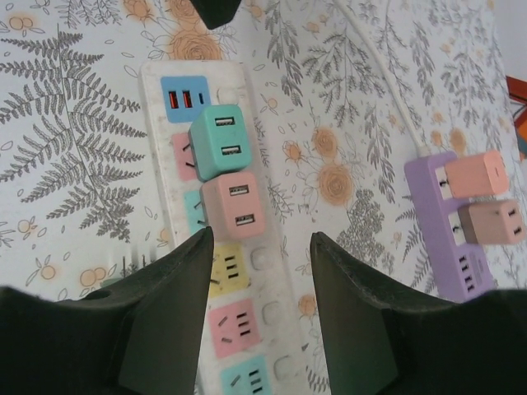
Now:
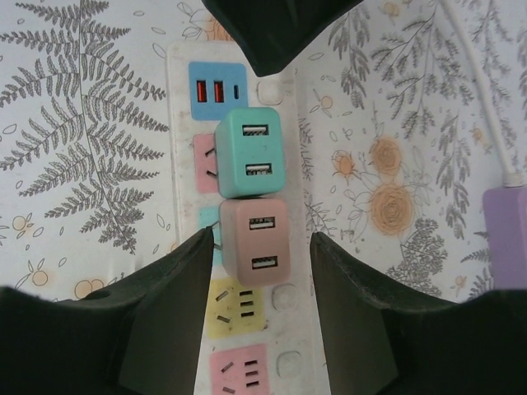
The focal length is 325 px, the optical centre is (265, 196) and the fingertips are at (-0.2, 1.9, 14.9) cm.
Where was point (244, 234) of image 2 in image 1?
[227, 200]
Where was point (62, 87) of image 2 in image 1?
[50, 107]
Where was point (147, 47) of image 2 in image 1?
[120, 69]
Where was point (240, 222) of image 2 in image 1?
[222, 191]
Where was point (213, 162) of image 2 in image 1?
[190, 155]
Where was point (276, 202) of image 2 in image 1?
[247, 174]
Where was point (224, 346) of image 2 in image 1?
[218, 303]
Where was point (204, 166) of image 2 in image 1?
[183, 159]
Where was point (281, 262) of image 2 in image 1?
[257, 219]
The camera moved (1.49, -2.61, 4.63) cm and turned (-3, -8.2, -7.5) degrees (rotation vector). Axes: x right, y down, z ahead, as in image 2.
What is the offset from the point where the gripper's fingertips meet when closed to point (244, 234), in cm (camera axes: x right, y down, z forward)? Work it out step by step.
In image 1: (227, 200)
Lens distortion: small
Corrected for the turn = (227, 200) rotated by (3, 8.2, 7.5) degrees = (274, 181)
Parallax in y = 181 - 234 = -53 px
Pixels from centre = 181 - 196 = -15 px
Depth = (focal length * move down - pixels from centre * move ahead) / parallax = (325 * (-2.61) - (-15) * 4.63) / (-53) = (-848.25 - (-69.45)) / (-53) = -778.8 / (-53) = 14.7 cm
Right of the camera = (x - centre x) * depth / focal length = (244 - 265) * 14.7 / 325 = -0.9 cm
Down from the camera = (y - centre y) * depth / focal length = (234 - 196) * 14.7 / 325 = 1.7 cm
From the fingertips = (right, down, depth) - fingertips = (-0.9, 1.7, 14.7) - (-0.2, 1.9, 14.9) = (-0.7, -0.2, -0.2) cm
Between the fingers? yes
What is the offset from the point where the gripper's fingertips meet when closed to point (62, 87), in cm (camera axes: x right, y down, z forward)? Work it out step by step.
In image 1: (50, 107)
Lens distortion: small
Corrected for the turn = (50, 107) rotated by (3, 8.2, 7.5) degrees = (122, 73)
Parallax in x = 122 - 62 = 60 px
Pixels from centre = 122 - 265 = -143 px
Depth = (focal length * move right - pixels from centre * move ahead) / parallax = (325 * 1.49 - (-143) * 4.63) / 60 = (484.25 - (-662.09)) / 60 = 1146.34 / 60 = 19.1 cm
Right of the camera = (x - centre x) * depth / focal length = (62 - 265) * 19.1 / 325 = -11.9 cm
Down from the camera = (y - centre y) * depth / focal length = (87 - 196) * 19.1 / 325 = -6.4 cm
From the fingertips = (right, down, depth) - fingertips = (-11.9, -6.4, 19.1) - (-0.2, 1.9, 14.9) = (-11.7, -8.3, 4.2) cm
Between the fingers? no
